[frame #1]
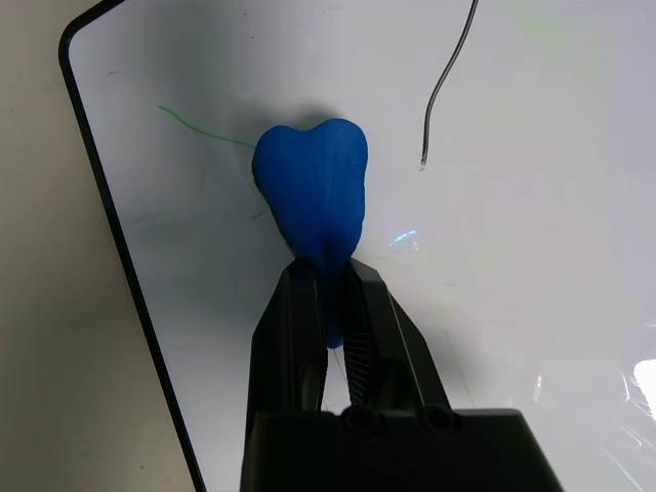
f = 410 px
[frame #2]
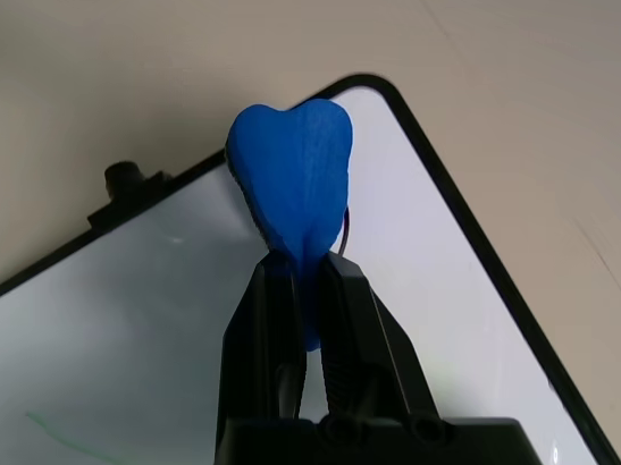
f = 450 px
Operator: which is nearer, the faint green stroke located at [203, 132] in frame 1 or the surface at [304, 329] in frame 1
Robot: the surface at [304, 329] in frame 1
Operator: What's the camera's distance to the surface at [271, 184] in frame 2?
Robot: 13.5 centimetres
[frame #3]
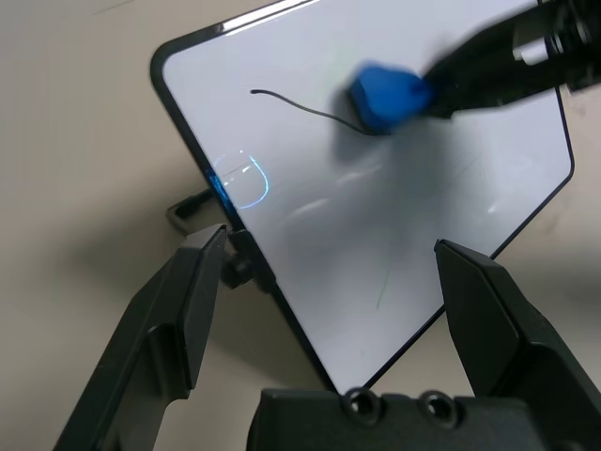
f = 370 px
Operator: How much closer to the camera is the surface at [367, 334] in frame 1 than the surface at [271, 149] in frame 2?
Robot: 3.7 centimetres
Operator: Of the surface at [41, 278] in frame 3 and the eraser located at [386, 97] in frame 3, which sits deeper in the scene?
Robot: the surface at [41, 278] in frame 3
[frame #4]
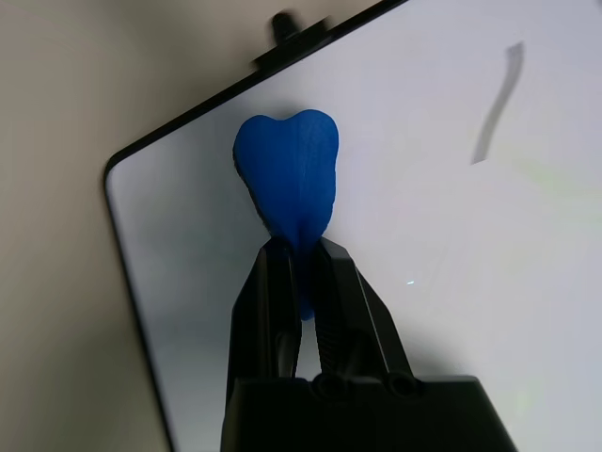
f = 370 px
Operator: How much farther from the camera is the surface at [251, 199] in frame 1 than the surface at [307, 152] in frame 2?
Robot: 3.9 centimetres
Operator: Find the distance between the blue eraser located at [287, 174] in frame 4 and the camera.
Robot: 13.5 centimetres
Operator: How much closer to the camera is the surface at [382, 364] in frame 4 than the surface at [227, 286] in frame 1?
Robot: 9.9 centimetres
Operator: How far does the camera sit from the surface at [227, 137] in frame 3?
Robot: 16.3 centimetres
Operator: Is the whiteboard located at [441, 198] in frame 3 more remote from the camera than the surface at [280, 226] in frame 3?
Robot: yep
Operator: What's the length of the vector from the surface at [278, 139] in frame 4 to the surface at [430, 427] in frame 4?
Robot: 10.1 centimetres
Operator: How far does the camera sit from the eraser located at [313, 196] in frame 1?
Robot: 13.3 centimetres
